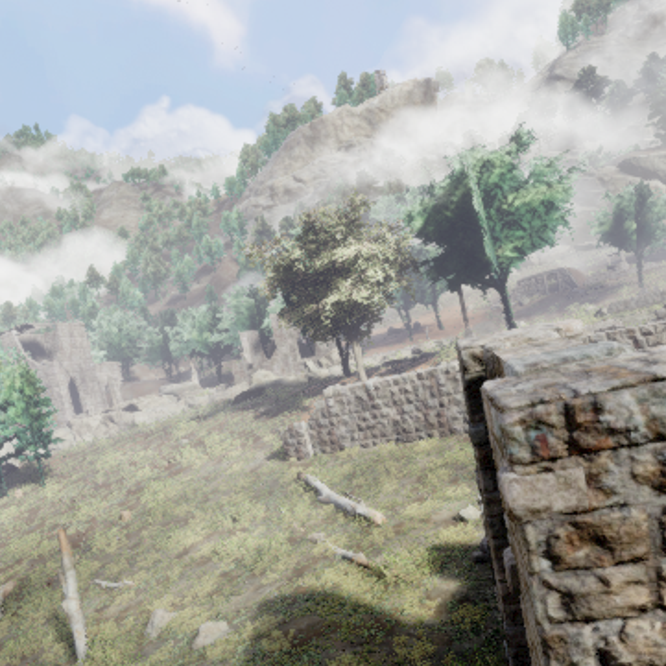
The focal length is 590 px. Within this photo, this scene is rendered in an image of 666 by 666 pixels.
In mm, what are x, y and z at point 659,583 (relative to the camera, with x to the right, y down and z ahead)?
(1835, 1427, 3262)

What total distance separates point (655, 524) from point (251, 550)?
1747cm

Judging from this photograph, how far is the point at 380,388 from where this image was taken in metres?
25.0

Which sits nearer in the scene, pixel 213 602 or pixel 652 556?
pixel 652 556

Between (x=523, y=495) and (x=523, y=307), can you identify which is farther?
(x=523, y=307)

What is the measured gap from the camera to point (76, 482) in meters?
34.1

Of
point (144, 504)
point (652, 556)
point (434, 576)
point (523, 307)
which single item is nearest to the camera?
point (652, 556)

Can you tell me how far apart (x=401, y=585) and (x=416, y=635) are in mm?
1676

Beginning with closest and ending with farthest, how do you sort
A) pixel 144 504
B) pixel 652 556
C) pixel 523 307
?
pixel 652 556
pixel 144 504
pixel 523 307

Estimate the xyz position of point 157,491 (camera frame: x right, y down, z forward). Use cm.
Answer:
(-857, 776, 2737)

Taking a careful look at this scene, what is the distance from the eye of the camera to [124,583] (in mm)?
18671

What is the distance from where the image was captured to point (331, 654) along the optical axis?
1139 centimetres

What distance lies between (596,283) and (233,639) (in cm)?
5726

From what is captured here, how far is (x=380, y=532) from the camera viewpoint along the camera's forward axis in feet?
57.0

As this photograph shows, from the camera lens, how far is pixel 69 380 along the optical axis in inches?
2353

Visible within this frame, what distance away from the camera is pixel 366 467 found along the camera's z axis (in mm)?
23399

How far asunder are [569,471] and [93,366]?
219 ft

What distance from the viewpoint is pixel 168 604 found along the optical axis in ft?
54.8

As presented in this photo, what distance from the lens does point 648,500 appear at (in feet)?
10.7

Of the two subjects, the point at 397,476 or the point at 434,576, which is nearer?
the point at 434,576

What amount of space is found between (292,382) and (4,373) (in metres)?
24.8

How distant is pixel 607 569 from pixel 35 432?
38.9 m

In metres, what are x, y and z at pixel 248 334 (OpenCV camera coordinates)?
(-10.00, 0.58, 68.49)
